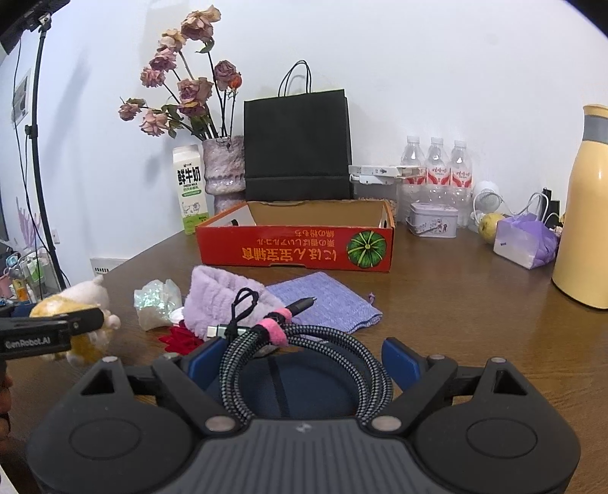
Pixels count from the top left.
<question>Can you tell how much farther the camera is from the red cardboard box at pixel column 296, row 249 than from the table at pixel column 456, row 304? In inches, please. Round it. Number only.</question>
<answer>4</answer>
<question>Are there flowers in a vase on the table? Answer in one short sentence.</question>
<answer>Yes, a vase of flowers stands at the back of the table.</answer>
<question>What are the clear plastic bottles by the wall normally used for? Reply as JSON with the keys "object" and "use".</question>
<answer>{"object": "clear plastic bottles", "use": "holding drinks such as water"}</answer>
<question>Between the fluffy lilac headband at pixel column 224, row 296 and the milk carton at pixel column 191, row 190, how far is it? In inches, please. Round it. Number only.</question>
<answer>21</answer>
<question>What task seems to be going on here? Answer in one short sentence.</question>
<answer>A gripper seems to be handling a coiled cable above a cluttered table.</answer>
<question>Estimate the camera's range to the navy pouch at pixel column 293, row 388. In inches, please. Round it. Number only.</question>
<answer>7</answer>
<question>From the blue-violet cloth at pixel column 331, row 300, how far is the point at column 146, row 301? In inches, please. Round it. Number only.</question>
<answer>8</answer>
